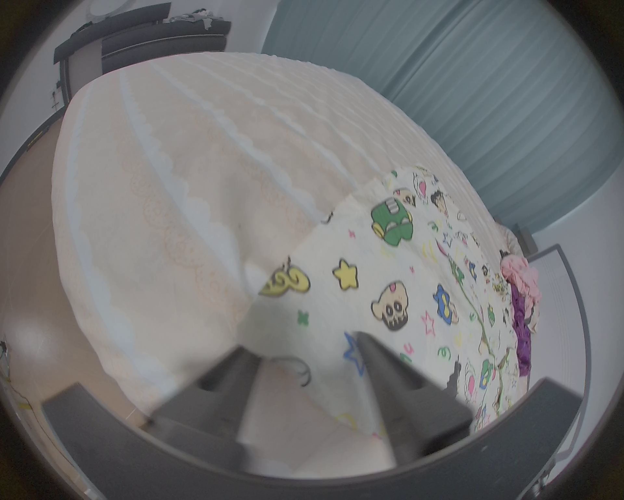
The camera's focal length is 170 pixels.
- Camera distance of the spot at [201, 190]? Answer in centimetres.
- It's 10 centimetres away.
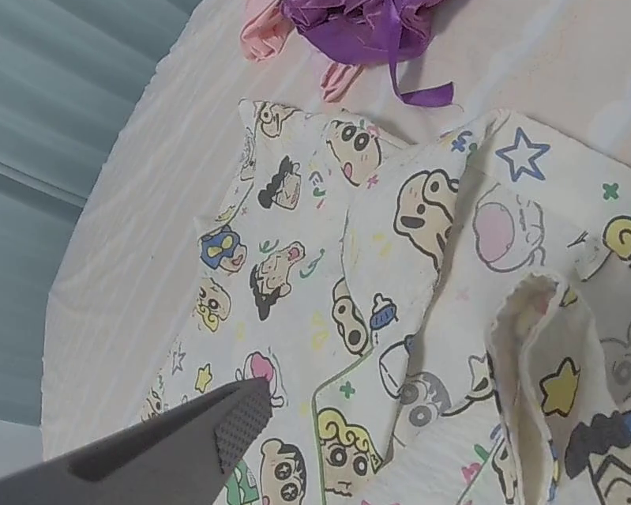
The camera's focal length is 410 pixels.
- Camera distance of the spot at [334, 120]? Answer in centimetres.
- It's 24 centimetres away.
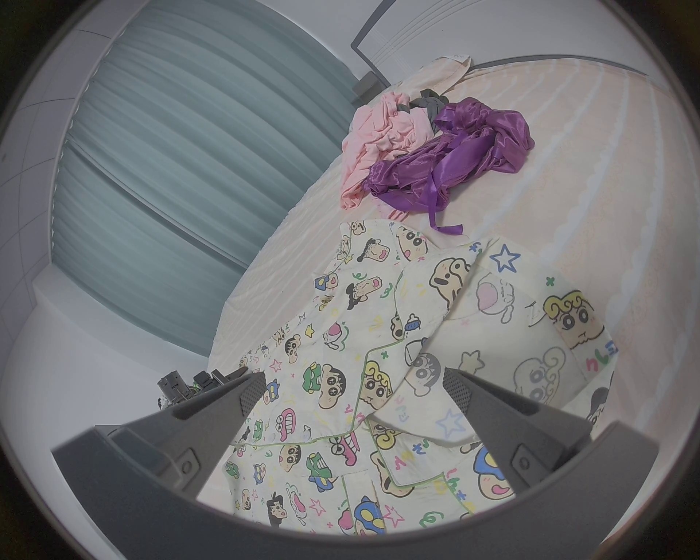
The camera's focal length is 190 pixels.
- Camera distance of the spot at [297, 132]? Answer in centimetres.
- It's 108 centimetres away.
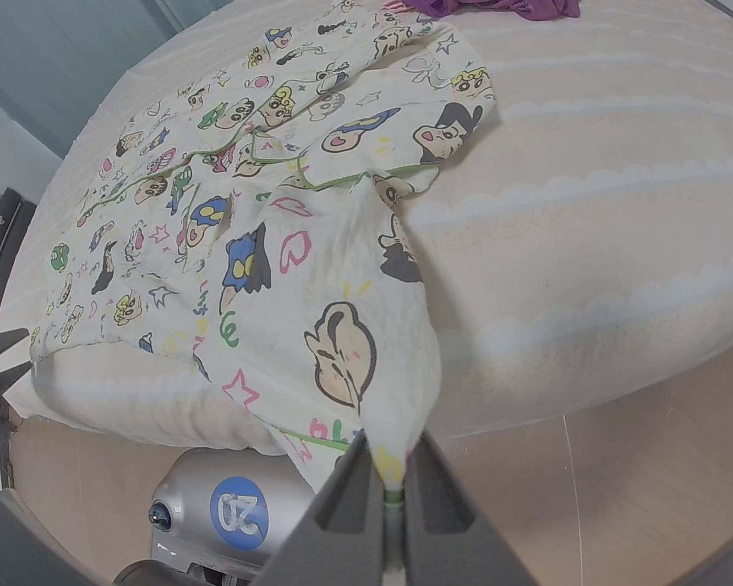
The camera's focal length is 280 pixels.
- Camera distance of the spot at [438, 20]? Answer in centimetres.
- It's 25 centimetres away.
